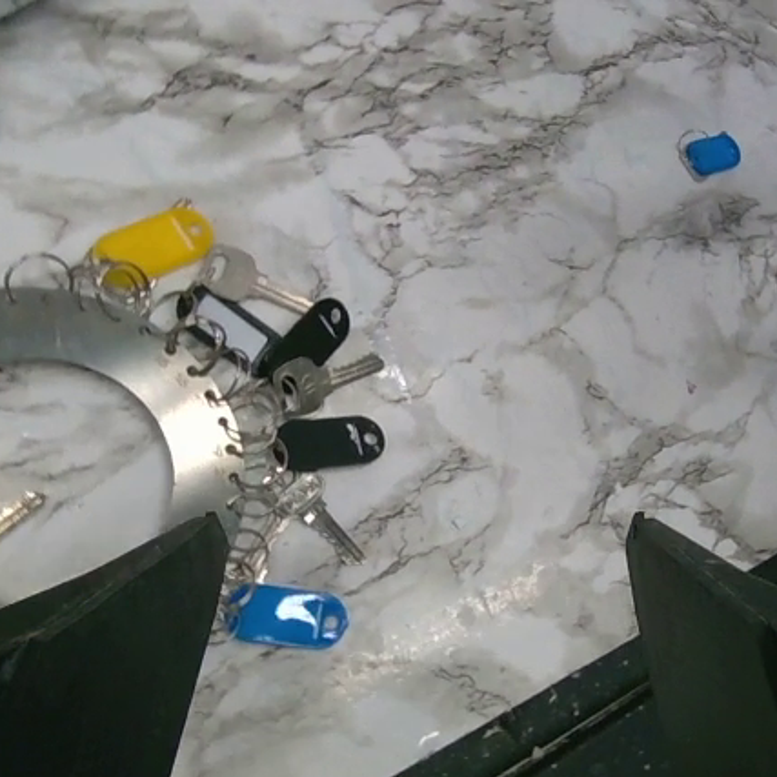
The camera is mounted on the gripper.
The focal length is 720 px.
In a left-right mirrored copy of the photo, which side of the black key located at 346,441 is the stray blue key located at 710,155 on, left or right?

left

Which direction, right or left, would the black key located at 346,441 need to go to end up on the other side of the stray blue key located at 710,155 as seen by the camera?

right

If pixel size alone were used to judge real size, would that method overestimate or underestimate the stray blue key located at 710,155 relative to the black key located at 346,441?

underestimate

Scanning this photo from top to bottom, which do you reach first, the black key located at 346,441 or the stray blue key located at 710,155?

the stray blue key

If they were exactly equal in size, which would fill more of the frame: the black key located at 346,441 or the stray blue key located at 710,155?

the black key

